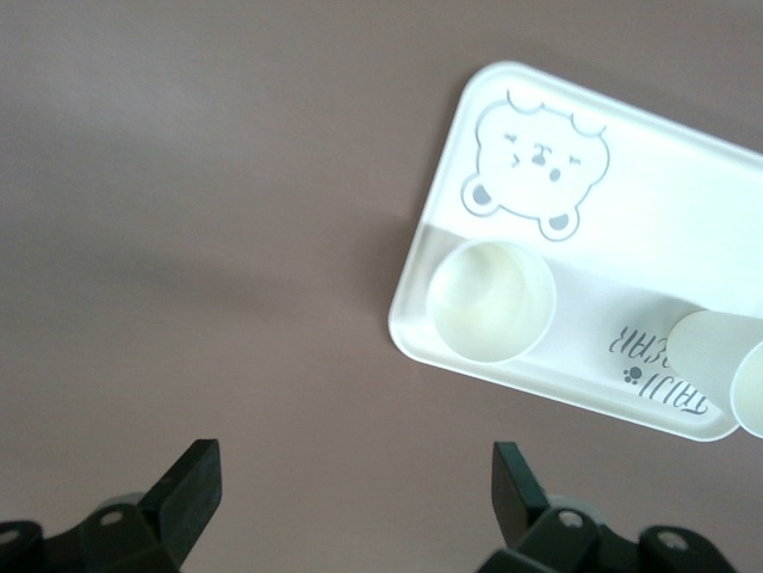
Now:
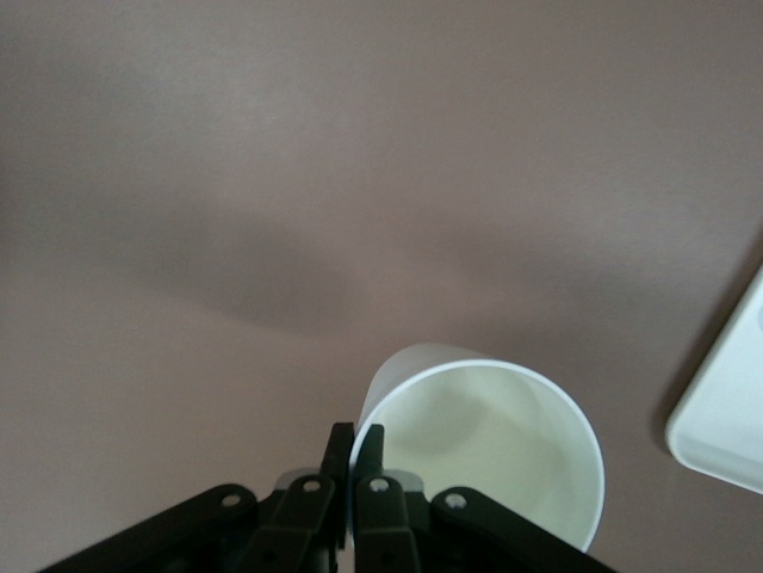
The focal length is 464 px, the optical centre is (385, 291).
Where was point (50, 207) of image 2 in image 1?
out of view
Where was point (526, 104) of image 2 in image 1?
out of view
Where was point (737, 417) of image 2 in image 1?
[458, 304]
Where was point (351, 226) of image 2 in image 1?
[29, 128]
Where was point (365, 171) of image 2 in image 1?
[32, 68]
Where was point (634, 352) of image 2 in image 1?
[347, 245]
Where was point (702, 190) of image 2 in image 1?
[379, 70]
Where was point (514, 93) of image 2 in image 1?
out of view
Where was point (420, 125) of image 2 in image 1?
[80, 17]
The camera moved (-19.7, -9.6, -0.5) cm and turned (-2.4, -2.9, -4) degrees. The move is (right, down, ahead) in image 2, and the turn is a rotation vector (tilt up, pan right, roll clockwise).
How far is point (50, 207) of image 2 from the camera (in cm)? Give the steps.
Match in image 1: out of view, so can't triangulate
Depth by eye ≈ 32.9 cm
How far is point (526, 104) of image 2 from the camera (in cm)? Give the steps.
Match in image 1: out of view, so can't triangulate
Depth by eye ≈ 30.6 cm
